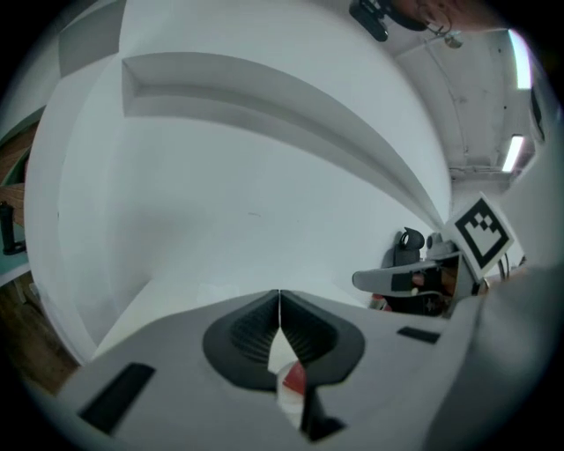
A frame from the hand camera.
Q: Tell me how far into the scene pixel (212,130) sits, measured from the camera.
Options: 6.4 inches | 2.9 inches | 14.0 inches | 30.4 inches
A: 14.0 inches
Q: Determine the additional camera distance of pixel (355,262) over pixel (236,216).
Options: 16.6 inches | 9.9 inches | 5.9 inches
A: 9.9 inches
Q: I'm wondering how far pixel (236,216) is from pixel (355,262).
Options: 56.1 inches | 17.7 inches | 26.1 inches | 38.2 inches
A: 26.1 inches
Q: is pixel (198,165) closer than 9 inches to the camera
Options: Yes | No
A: No
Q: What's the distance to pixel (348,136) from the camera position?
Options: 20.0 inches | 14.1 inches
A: 20.0 inches
